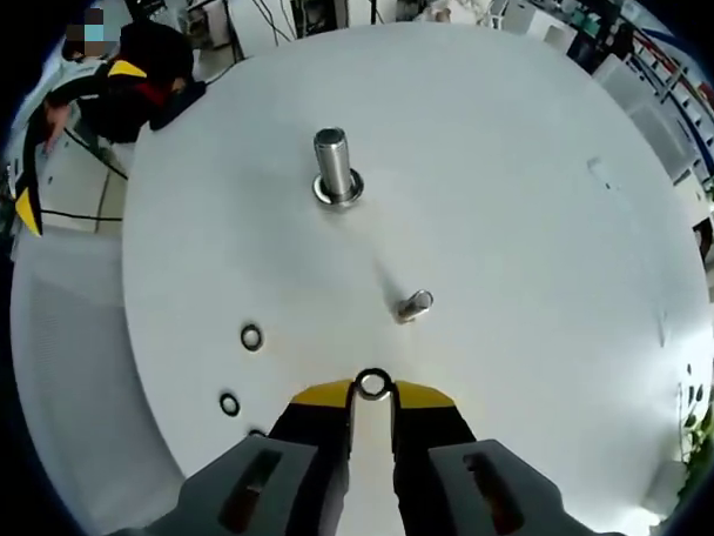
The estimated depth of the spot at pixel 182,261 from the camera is 0.18 meters.
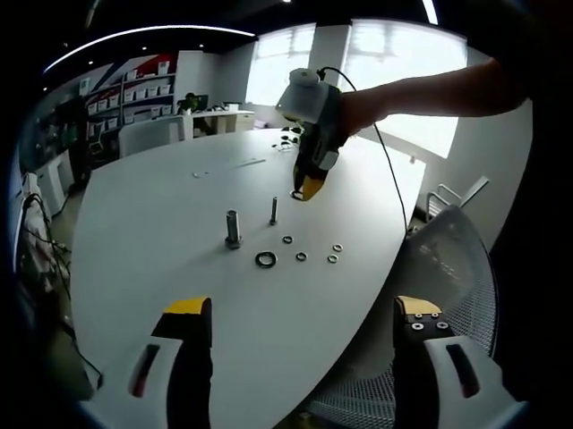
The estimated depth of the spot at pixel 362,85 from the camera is 2.13 meters.
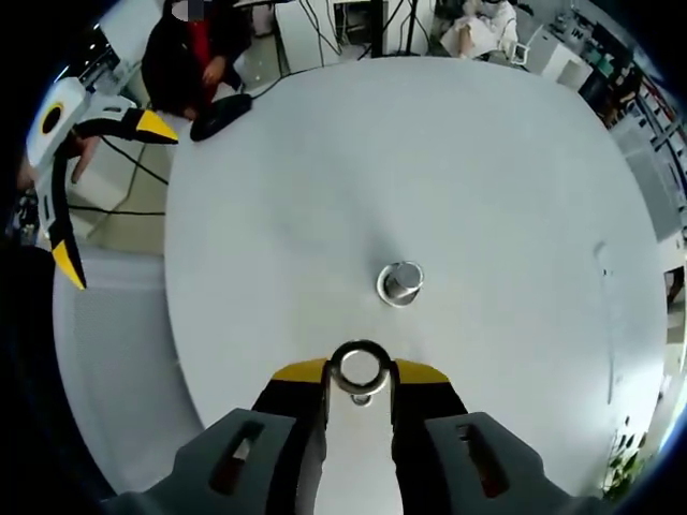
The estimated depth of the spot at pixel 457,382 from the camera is 0.17 meters.
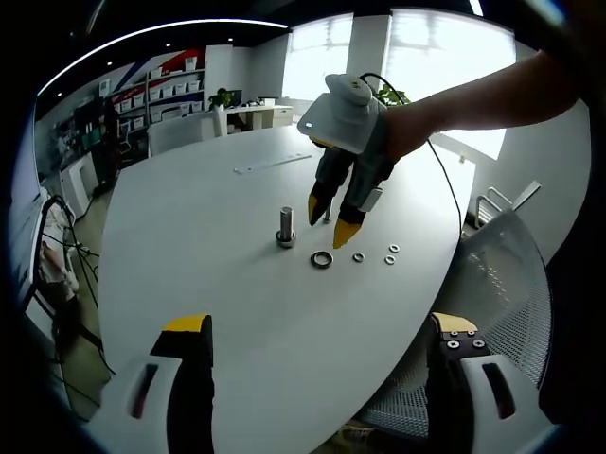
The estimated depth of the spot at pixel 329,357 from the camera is 0.20 meters.
